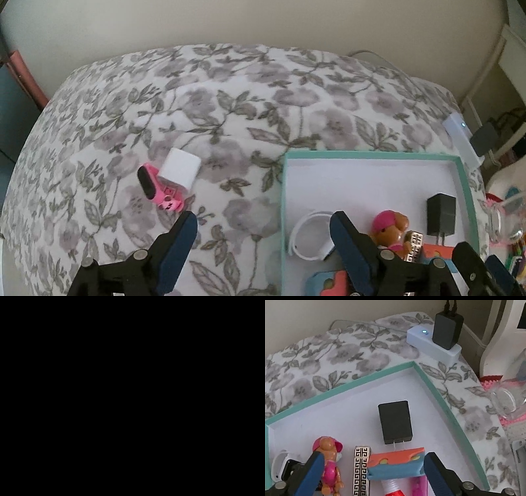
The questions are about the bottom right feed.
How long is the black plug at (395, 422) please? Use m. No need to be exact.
0.06 m
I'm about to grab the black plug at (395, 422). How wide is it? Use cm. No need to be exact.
4 cm
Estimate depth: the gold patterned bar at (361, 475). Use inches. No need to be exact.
7 in
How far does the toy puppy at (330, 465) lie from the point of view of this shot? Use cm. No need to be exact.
18 cm
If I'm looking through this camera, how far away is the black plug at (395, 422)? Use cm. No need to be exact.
20 cm
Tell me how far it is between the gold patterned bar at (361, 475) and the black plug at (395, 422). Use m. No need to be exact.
0.08 m
